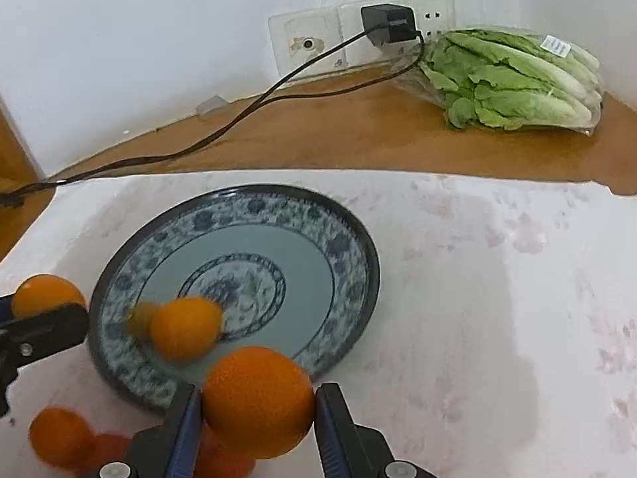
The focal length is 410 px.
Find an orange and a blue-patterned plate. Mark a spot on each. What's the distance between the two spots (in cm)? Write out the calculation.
Orange: pixel (258, 400), depth ≈ 11.0 cm
Blue-patterned plate: pixel (287, 262), depth ≈ 24.9 cm
Difference in the image plane ≈ 5.0 cm
Depth difference = 24.9 - 11.0 = 13.9 cm
Total distance = √(difference in the image plane² + depth difference²) = √(5.0² + 13.9²) = 14.8 cm
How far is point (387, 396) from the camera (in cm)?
18.3
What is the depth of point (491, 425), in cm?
16.0
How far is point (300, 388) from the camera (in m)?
0.114
